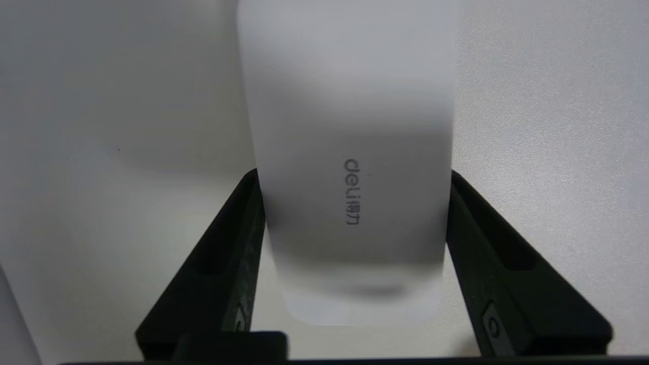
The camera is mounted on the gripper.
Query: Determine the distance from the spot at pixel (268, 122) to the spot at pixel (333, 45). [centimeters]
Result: 3.1 cm
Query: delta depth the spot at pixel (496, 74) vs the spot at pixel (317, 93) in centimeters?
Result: 2.0 cm
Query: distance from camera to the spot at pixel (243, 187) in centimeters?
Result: 11.4 cm
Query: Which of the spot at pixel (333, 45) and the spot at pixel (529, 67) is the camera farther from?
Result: the spot at pixel (529, 67)
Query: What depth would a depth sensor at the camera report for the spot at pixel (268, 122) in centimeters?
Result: 10.5 cm
